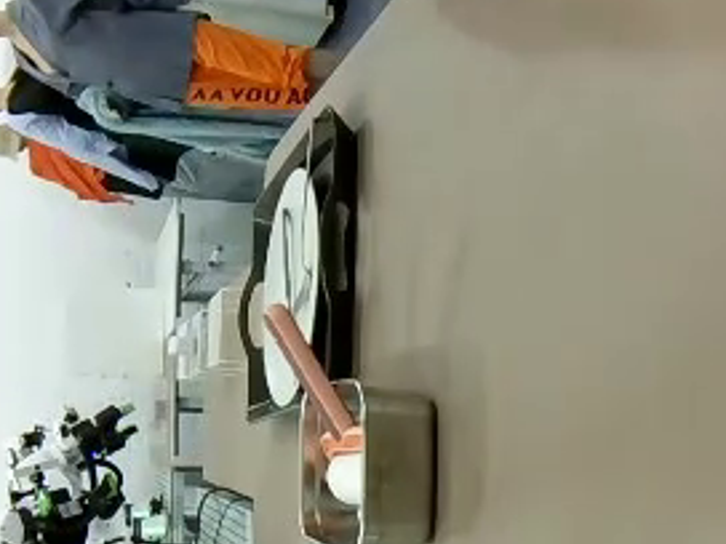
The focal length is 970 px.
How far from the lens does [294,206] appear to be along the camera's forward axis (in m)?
1.065

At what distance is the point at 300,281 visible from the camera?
1025 millimetres

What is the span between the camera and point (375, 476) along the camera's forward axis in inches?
24.69

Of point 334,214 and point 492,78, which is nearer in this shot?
point 492,78

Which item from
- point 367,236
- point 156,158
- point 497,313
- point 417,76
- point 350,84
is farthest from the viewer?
point 156,158

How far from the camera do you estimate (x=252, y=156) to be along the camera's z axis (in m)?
3.936

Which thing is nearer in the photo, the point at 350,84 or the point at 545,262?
the point at 545,262

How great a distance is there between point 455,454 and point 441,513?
0.148 feet

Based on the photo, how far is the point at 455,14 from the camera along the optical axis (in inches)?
27.48

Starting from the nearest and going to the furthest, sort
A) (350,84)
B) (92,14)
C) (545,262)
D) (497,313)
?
1. (545,262)
2. (497,313)
3. (350,84)
4. (92,14)

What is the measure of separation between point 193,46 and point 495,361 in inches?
128.24

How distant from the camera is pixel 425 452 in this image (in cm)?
65.4

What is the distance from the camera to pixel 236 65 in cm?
362.8

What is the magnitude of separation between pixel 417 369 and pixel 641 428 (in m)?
0.297

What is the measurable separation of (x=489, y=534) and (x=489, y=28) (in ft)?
1.095

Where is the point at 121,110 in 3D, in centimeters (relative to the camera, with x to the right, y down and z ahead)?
(-95.1, -63.7, 368.6)

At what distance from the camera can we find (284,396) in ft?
3.359

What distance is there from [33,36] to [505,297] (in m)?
3.209

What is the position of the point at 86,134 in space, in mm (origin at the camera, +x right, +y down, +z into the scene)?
(-1159, -582, 3917)

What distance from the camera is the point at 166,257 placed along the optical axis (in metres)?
4.897

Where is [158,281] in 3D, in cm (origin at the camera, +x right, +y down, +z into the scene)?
(-106.4, 3.8, 496.0)

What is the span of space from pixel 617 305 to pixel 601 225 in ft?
0.149

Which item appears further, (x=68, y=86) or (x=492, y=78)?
(x=68, y=86)
